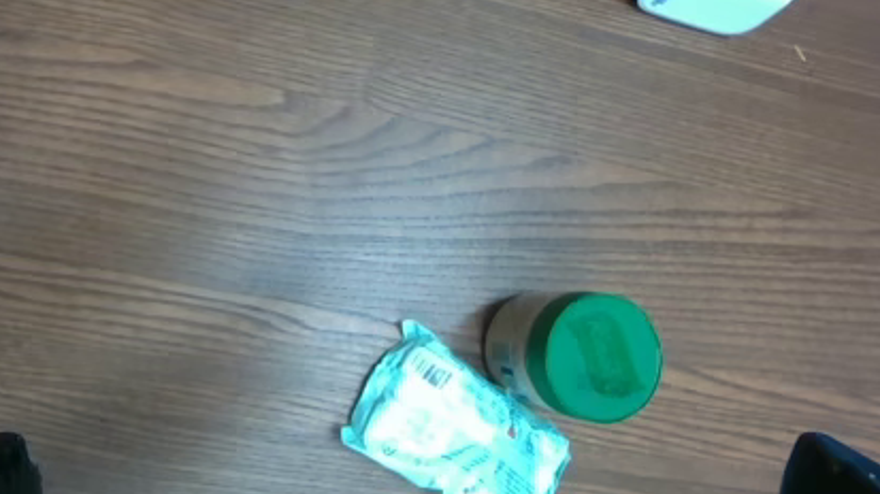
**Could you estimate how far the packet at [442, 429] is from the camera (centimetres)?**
approx. 38.4 cm

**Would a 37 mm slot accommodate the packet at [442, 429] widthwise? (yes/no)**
no

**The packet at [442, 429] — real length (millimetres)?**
approx. 122 mm

